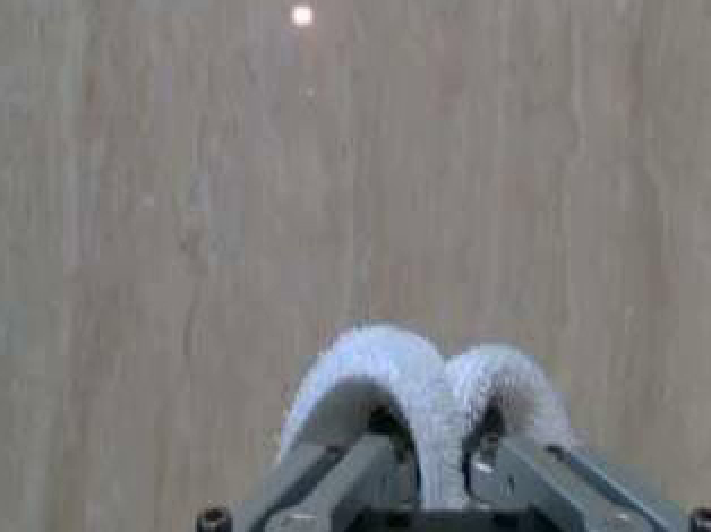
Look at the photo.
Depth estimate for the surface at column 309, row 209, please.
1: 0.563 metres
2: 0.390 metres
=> 2
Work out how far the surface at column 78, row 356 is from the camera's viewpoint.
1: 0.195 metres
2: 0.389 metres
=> 2
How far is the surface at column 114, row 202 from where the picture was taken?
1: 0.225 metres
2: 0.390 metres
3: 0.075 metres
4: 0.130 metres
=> 2
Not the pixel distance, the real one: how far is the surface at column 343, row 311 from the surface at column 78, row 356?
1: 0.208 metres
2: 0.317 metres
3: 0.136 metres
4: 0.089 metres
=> 3
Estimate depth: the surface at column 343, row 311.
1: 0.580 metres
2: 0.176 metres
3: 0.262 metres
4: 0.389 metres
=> 4
